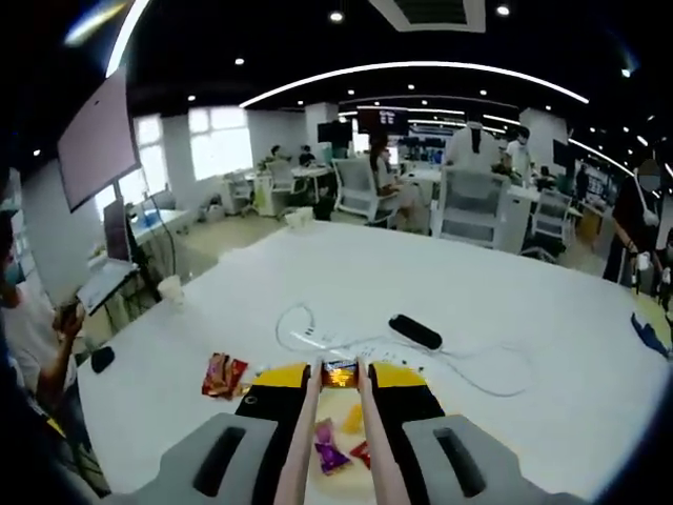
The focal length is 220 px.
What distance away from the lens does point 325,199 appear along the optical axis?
11.998 feet

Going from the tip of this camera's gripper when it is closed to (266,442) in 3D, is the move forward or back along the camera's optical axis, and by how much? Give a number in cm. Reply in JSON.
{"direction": "back", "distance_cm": 8.4}

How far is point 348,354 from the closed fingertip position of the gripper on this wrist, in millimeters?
281

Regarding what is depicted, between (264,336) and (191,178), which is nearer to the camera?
(264,336)

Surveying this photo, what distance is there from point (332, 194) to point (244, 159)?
261.7 centimetres

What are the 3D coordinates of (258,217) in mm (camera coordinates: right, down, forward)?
(-1525, -812, 3915)

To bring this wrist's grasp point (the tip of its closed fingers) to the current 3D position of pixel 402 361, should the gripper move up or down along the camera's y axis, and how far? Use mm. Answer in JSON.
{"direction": "down", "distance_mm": 123}

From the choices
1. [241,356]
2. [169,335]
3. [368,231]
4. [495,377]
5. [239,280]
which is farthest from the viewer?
[368,231]

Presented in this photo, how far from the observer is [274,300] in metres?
0.538

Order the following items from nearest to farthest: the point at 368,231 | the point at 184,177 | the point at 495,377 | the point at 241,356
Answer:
the point at 495,377, the point at 241,356, the point at 368,231, the point at 184,177

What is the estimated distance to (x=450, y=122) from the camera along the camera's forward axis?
14.578 ft

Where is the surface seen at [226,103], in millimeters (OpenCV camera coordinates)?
(-2633, -3655, 3726)

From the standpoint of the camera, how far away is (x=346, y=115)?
5.329 meters

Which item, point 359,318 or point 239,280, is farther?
point 239,280

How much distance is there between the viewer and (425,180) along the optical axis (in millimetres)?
2215

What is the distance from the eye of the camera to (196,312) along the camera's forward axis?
1.620 feet

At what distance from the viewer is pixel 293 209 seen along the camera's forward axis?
3.846 meters

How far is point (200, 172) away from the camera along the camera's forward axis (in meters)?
3.844

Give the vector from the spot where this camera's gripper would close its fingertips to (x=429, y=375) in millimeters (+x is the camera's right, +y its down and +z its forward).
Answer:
(142, 140, 196)

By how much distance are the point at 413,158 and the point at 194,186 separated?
5411 millimetres

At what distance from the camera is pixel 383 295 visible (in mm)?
532

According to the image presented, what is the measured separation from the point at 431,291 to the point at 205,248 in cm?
322.1

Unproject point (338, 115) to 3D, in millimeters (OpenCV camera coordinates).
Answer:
(-52, -4121, 5349)

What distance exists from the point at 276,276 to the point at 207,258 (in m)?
2.492

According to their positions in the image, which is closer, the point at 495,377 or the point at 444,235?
the point at 495,377

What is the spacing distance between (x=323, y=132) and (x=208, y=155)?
8.647 ft

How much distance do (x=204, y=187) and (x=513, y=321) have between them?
5.241 m
